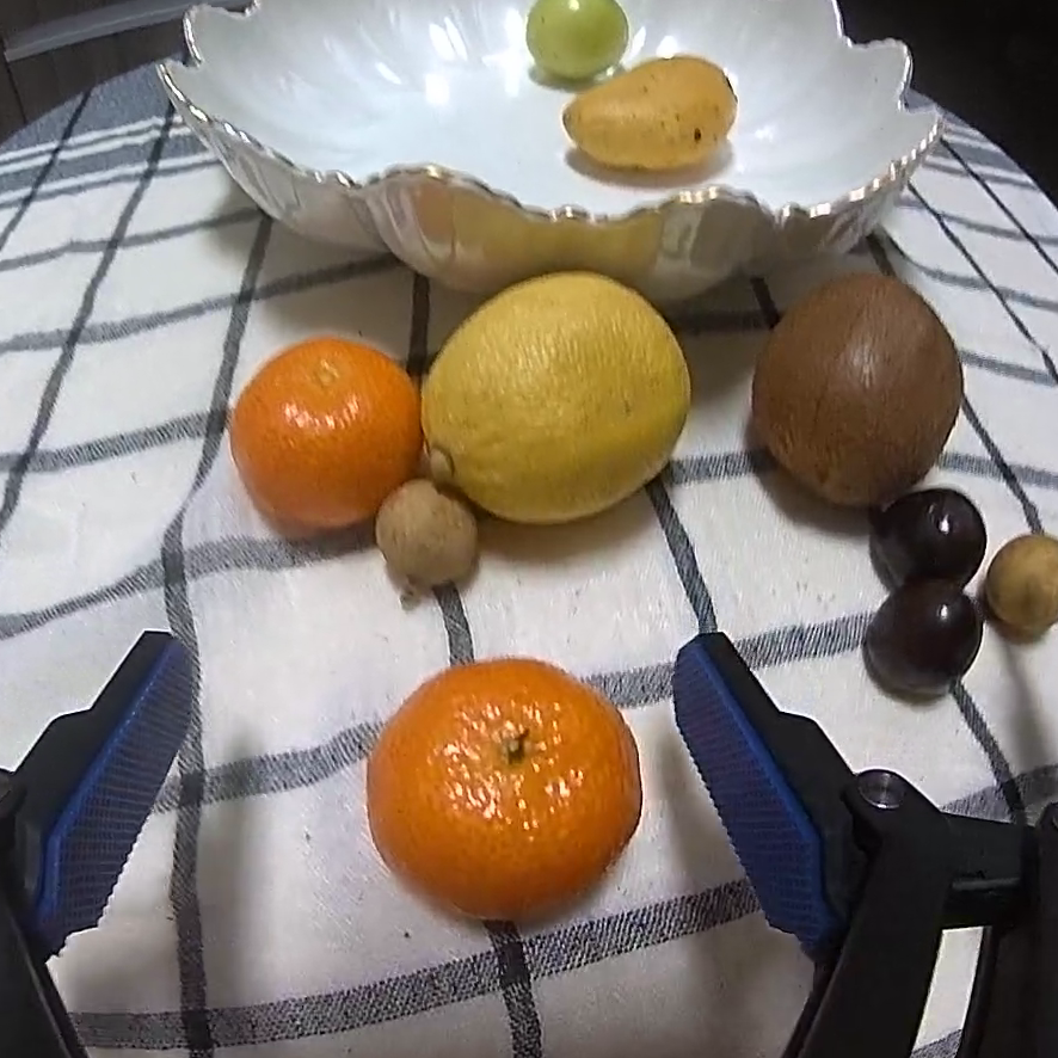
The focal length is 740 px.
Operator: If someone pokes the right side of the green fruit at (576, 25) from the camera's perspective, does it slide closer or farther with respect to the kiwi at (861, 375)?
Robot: farther
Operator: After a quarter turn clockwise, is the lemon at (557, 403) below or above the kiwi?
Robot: above
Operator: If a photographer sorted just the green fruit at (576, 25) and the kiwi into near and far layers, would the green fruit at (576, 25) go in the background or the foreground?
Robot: the background
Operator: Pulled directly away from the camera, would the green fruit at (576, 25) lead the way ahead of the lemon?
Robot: yes
